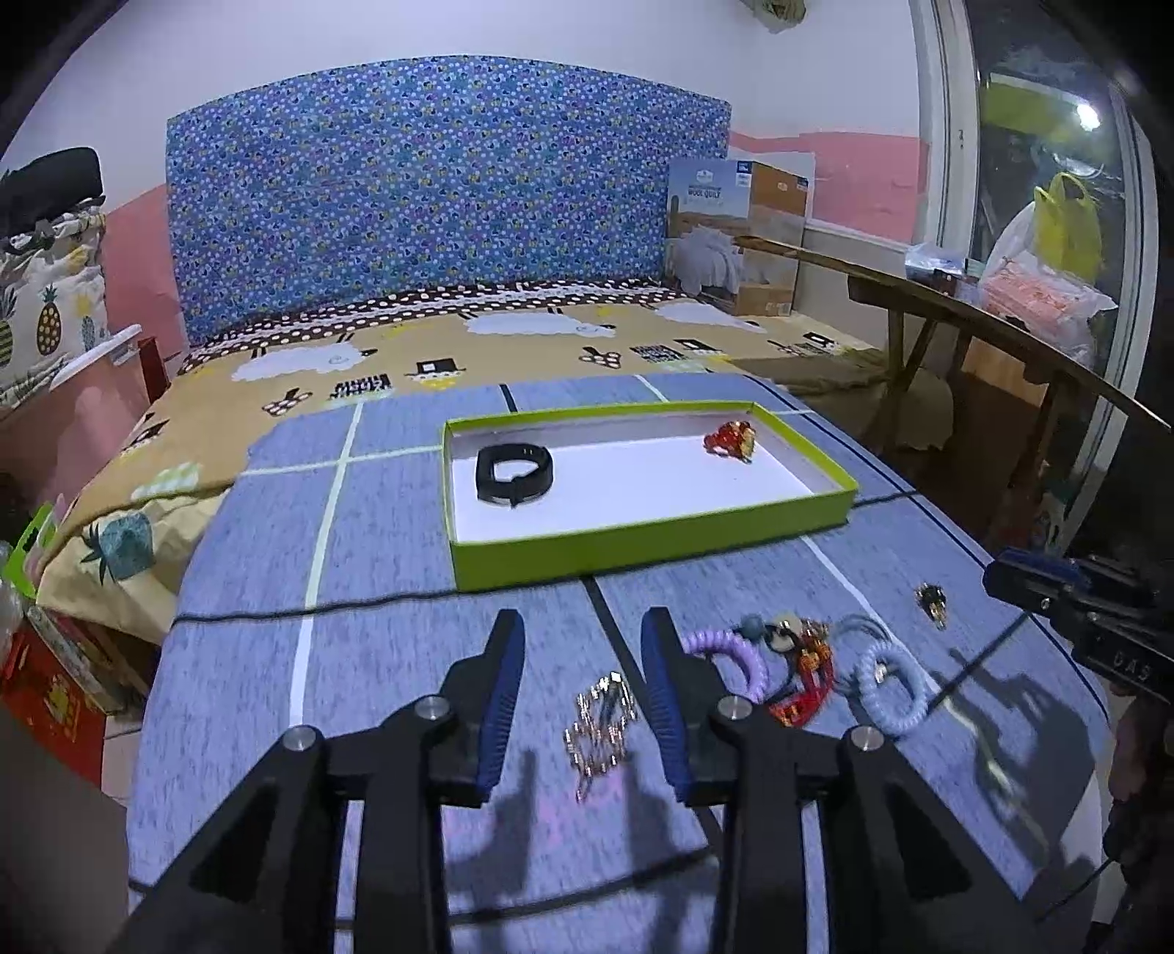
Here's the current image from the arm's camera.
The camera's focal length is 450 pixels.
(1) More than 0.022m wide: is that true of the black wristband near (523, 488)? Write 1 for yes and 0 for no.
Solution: 1
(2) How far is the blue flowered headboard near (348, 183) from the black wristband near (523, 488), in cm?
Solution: Approximately 130.7cm
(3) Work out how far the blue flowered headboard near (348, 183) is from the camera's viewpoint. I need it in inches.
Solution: Approximately 37.3in
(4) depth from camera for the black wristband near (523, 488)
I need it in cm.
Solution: Approximately 29.8cm
